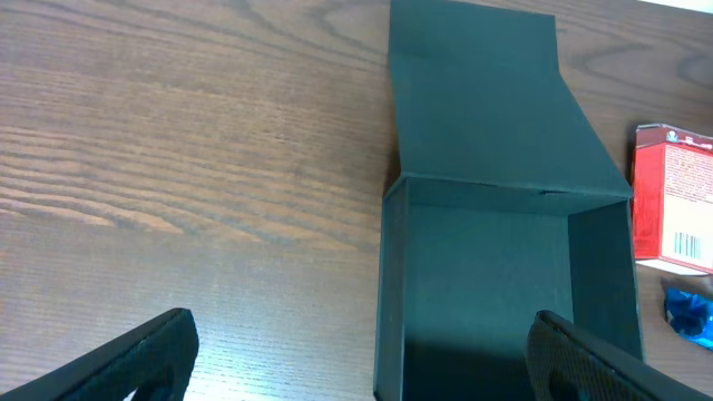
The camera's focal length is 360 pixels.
the blue packet at 689,307 offset from the fingertips along pointing direction ... 7.7 inches.
the box at 506,232 side relative to gripper (left/right) ... Right.
lateral move to align with the blue packet at 689,307 ... Right 12.6 inches.
gripper advance to level with the box at 506,232 ... 9.6 inches.
